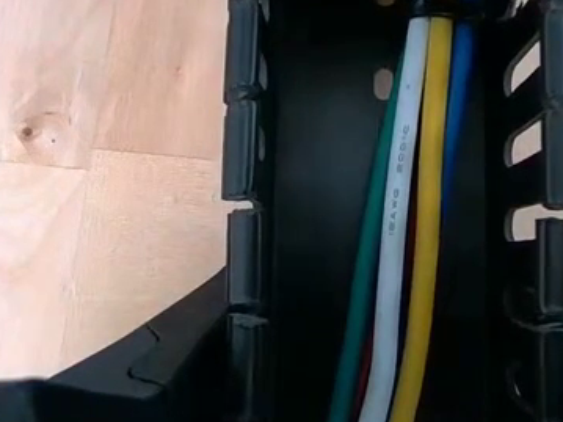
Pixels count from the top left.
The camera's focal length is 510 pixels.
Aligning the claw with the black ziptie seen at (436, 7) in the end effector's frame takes 10 millimeters to the right and 58 millimeters up.
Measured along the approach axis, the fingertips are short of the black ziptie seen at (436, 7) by 14 millimeters.
